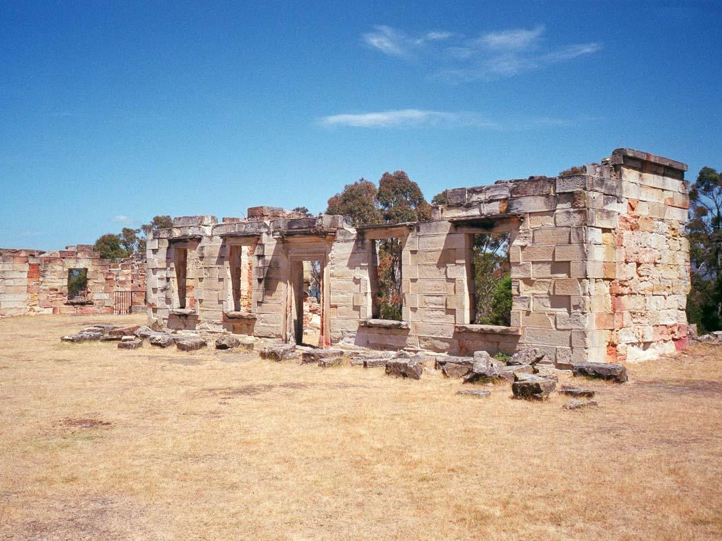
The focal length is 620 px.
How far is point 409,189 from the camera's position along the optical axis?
35.3m

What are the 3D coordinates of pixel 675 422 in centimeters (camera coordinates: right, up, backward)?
(395, -191, -780)

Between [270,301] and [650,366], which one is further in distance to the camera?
[270,301]

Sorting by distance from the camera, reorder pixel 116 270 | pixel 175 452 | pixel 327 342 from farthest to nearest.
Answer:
pixel 116 270, pixel 327 342, pixel 175 452

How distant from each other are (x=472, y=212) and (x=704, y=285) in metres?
15.9

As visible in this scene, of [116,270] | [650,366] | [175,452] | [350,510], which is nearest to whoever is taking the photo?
[350,510]

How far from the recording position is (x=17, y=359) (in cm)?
1390

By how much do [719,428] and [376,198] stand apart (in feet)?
96.4

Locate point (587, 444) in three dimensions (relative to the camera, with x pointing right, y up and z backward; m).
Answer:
(2.50, -1.93, -6.87)

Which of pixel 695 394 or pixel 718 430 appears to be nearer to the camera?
pixel 718 430

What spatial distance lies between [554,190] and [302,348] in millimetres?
7227

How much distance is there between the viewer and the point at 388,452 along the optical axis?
6708 millimetres

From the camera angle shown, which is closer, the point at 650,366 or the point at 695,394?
the point at 695,394

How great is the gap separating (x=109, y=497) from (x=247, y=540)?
1625 millimetres

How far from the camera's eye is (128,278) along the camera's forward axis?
29762mm

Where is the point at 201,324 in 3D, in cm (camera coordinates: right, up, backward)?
(-493, -166, -1898)

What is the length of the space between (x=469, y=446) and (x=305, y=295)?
661 inches

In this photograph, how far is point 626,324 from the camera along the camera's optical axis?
41.5 ft

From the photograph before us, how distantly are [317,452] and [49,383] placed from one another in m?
6.50

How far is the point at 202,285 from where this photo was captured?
62.5ft

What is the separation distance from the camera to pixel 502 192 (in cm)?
1298

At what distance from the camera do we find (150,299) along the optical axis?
67.9 feet

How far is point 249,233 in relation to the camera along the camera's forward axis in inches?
696
